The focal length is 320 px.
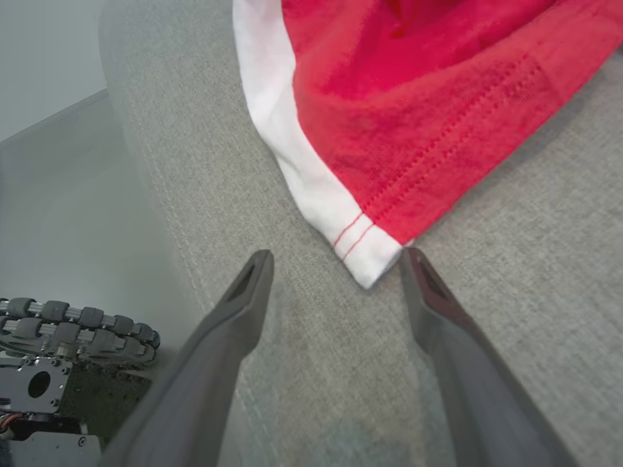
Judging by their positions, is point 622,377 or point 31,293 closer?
point 622,377

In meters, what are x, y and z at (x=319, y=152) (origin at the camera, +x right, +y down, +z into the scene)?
(0.003, -0.029, 0.116)

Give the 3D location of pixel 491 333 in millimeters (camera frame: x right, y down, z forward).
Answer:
(51, 29, 89)

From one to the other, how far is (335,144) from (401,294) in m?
0.056

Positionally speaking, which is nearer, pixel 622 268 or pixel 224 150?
pixel 622 268

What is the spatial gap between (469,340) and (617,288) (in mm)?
54

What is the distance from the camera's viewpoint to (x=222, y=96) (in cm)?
19.1

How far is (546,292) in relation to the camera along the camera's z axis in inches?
3.51

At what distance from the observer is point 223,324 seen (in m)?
0.077

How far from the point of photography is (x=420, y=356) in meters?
0.093

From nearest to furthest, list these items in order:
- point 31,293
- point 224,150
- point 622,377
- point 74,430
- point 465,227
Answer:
point 622,377 → point 465,227 → point 224,150 → point 74,430 → point 31,293

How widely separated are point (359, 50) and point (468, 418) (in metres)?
0.117

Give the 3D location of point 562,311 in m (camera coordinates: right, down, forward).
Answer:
(0.070, 0.022, 0.085)

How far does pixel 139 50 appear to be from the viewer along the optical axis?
0.857 feet

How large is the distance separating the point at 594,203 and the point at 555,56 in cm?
4.8

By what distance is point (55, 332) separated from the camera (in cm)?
26.4

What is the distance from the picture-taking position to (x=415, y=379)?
90 mm

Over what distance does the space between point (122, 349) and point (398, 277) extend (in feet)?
0.995

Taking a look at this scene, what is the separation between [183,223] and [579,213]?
0.160 metres

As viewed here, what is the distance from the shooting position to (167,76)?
0.224 meters

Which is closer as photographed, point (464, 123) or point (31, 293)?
point (464, 123)

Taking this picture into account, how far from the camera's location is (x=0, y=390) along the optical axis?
249mm

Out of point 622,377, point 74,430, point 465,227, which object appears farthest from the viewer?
point 74,430
